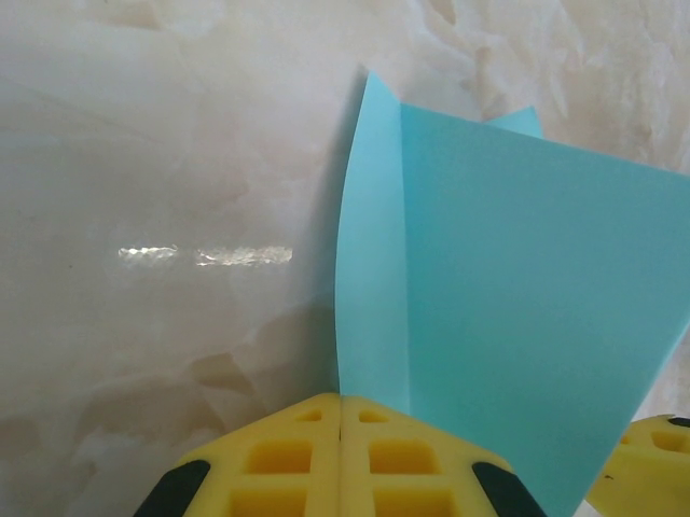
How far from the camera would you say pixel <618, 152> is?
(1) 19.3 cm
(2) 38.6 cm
1
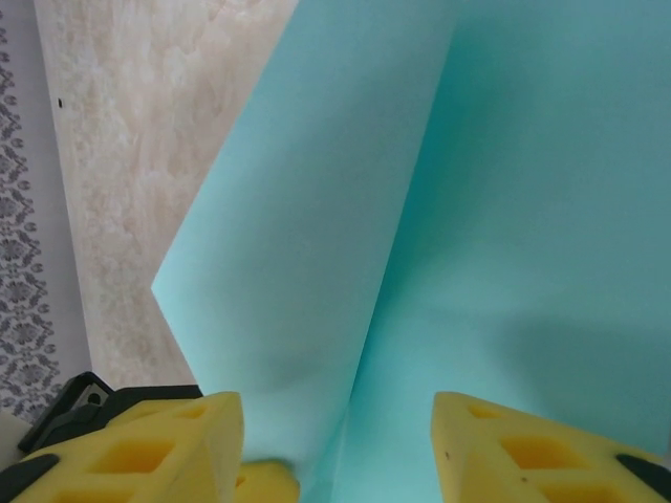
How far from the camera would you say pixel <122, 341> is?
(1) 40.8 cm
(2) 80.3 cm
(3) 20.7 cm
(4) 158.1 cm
1
